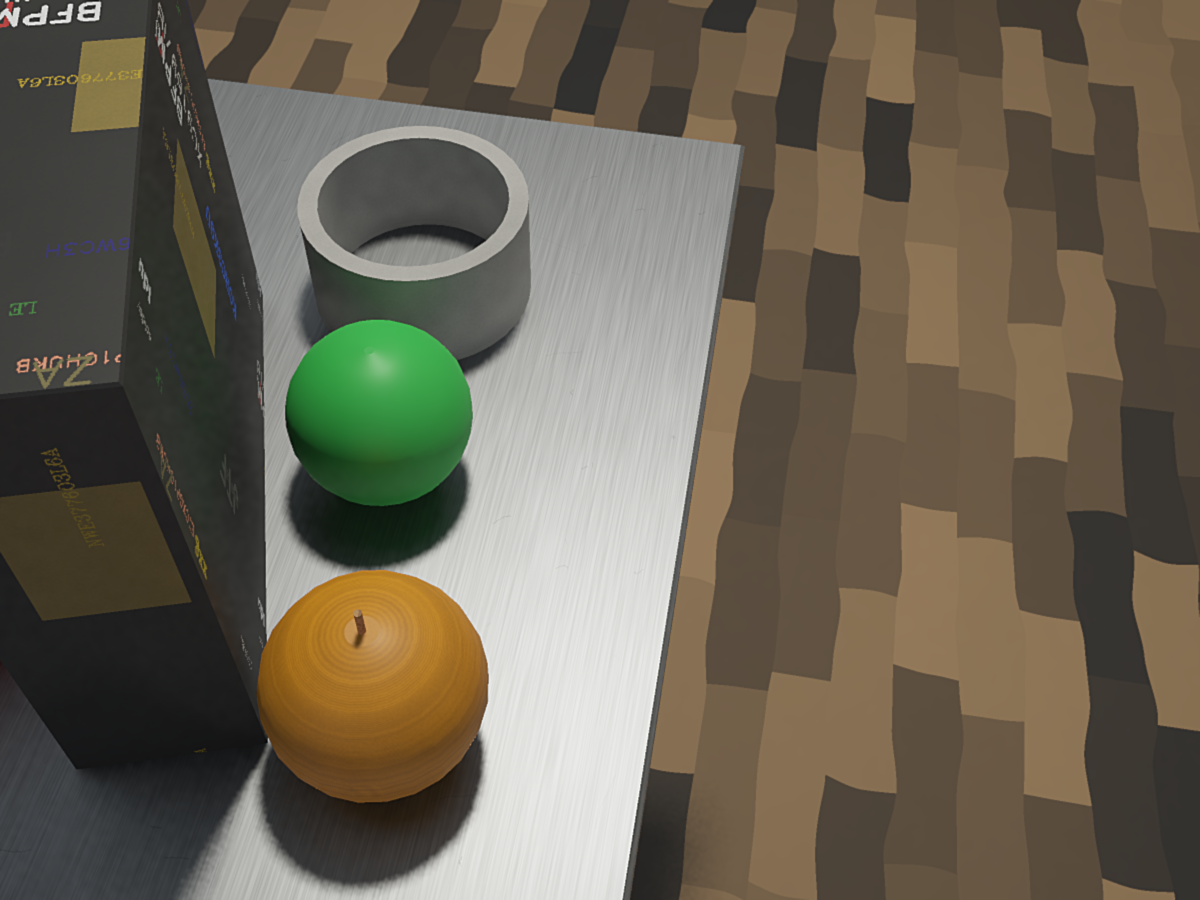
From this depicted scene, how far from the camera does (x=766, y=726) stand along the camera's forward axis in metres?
1.10

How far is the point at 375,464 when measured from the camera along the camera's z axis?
44.6cm

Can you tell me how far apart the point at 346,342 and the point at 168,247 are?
9.9cm

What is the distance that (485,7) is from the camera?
1730 millimetres

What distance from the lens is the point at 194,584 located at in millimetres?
352

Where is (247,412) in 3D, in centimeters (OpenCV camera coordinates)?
(-12.6, -1.3, 47.0)

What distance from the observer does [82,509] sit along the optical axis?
320 millimetres

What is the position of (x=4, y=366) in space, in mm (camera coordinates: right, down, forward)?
(-131, -18, 290)

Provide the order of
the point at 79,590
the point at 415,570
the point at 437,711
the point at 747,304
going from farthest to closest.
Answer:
the point at 747,304
the point at 415,570
the point at 437,711
the point at 79,590

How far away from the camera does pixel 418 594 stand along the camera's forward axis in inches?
15.63

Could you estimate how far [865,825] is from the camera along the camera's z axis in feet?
3.46

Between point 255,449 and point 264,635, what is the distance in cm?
7.1

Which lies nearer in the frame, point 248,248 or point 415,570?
point 415,570

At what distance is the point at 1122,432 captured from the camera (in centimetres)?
130.9

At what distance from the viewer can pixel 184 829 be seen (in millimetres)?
412

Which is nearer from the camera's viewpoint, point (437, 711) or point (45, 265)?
point (45, 265)

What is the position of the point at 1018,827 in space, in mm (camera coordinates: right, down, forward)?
(336, 303, 1055)

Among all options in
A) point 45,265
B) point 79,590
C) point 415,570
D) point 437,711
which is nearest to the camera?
point 45,265

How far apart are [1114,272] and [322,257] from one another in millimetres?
1167

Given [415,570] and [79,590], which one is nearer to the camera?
[79,590]

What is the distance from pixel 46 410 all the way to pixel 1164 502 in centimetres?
117.3

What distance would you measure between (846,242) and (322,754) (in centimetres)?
119.2

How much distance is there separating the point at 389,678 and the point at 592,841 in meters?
0.09
